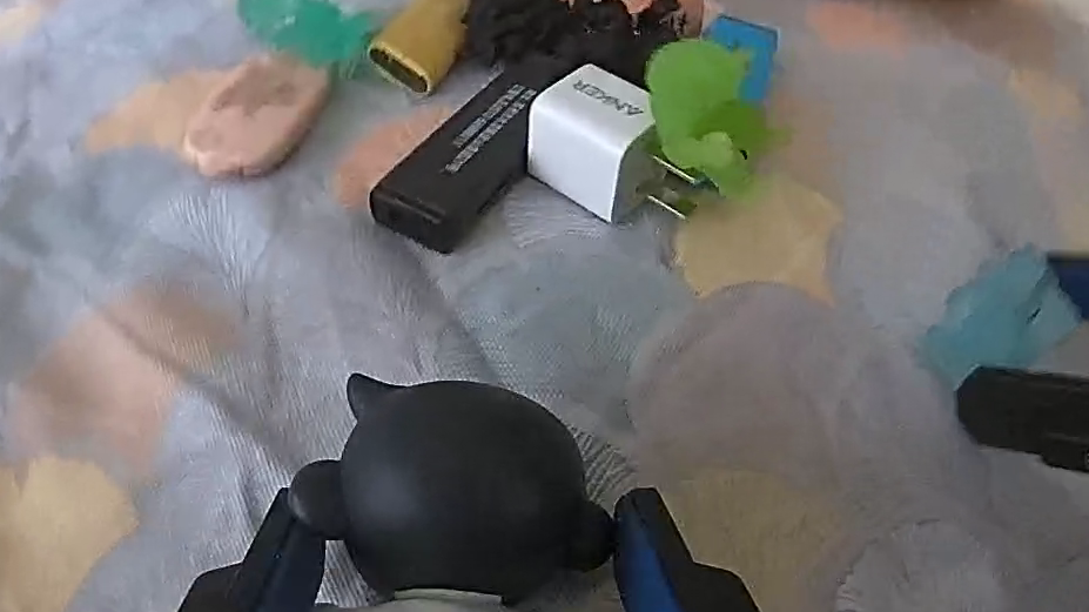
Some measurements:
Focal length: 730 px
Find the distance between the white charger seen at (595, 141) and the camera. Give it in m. 0.16 metres
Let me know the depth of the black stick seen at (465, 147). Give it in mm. 178 millimetres
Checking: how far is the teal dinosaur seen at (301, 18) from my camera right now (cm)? 21 centimetres
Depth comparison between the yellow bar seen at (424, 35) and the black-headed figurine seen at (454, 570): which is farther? The yellow bar
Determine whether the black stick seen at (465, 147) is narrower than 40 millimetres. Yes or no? Yes
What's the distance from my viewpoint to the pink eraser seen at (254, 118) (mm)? 193 millimetres
